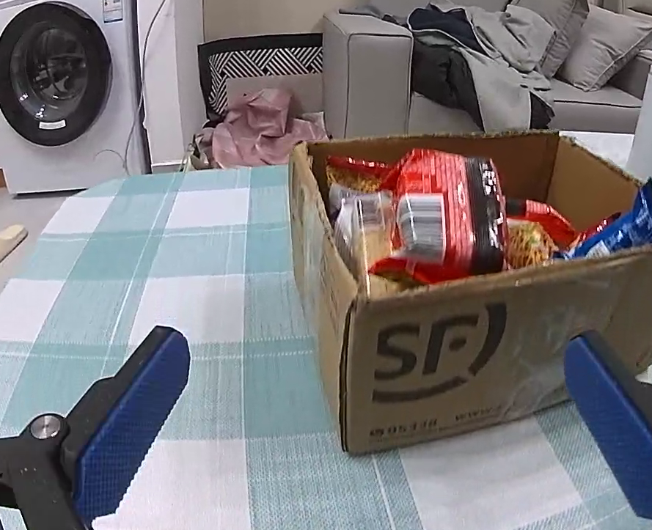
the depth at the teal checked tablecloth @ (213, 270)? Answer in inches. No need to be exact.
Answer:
16 inches
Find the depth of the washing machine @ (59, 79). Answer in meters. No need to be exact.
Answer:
1.56 meters
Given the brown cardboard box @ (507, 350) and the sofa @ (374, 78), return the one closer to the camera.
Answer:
The brown cardboard box
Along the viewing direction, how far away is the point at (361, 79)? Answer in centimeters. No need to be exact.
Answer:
133 centimeters
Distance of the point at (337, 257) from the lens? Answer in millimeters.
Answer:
207 millimeters
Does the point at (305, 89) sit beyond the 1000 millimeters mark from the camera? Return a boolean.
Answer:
True
